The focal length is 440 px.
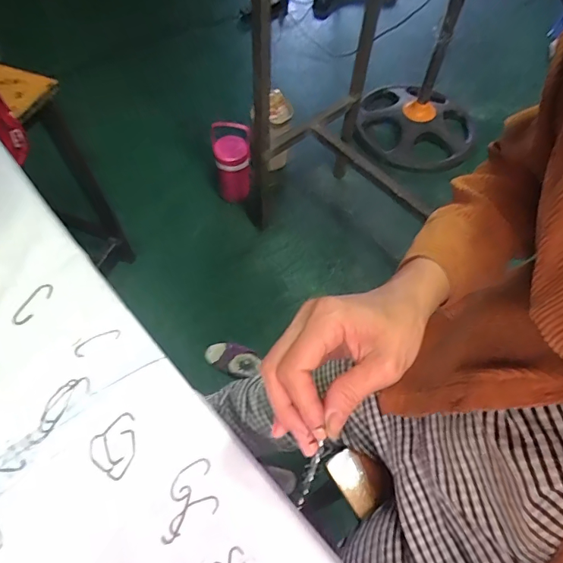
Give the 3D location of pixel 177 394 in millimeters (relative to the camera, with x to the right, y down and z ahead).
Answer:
(-94, 103, 402)

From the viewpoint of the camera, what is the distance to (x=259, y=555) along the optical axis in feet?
1.12

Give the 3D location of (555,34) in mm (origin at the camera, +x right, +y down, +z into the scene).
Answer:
(1271, -1145, 2051)

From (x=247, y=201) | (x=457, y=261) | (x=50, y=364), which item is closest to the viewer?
(x=457, y=261)

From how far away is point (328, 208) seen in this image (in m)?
1.56

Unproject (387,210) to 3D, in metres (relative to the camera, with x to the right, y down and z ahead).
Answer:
(0.378, -0.254, 1.582)

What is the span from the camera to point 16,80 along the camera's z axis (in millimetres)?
852

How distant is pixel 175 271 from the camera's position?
141.4 centimetres

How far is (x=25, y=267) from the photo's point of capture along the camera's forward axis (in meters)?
0.46

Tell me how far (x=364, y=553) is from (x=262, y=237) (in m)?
1.12

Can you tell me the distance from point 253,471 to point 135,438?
0.10m

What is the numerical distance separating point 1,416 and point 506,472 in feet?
1.38

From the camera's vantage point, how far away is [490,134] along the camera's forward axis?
170.9 cm

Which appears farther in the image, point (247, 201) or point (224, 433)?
point (247, 201)

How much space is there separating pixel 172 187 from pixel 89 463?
1292mm

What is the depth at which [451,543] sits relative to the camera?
402 mm

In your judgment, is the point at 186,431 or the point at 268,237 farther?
the point at 268,237

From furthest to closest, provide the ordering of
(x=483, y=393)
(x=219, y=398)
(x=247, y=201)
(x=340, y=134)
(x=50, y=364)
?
(x=247, y=201) → (x=340, y=134) → (x=219, y=398) → (x=50, y=364) → (x=483, y=393)

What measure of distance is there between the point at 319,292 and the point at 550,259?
1188mm

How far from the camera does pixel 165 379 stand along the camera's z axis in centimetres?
40.9

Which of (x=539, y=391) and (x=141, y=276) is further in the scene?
(x=141, y=276)

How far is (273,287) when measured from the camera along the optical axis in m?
1.41

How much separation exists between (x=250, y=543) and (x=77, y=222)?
1158 millimetres
